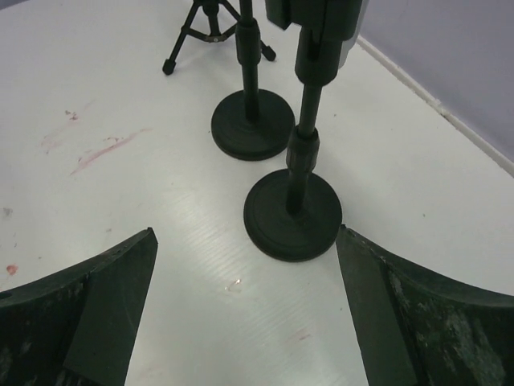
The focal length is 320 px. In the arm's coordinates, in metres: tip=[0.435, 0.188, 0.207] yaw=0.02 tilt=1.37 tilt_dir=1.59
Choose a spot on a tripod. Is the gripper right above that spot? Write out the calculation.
Tripod: pixel (170, 62)
Where the gripper would land: (253, 305)
Gap right in the picture ≈ -0.117 m
Gap up in the picture ≈ 0.329 m
Picture right, in the arm's axes = (cos(yaw), sin(yaw)) = (cos(0.02), sin(0.02)) = (1.000, 0.020)
Picture up, in the arm's axes = (-sin(yaw), cos(yaw)) = (-0.020, 1.000)
Move = gap right * picture right + gap up * picture up = -0.117 * (1.000, 0.020) + 0.329 * (-0.020, 1.000) = (-0.124, 0.327) m
Goal = tip + move = (0.435, 0.188) + (-0.124, 0.327) = (0.311, 0.515) m
Distance to move = sqrt((-0.124)^2 + 0.327^2) = 0.350 m
Lined up (within 0.02 m)? 0.350 >= 0.02, so no
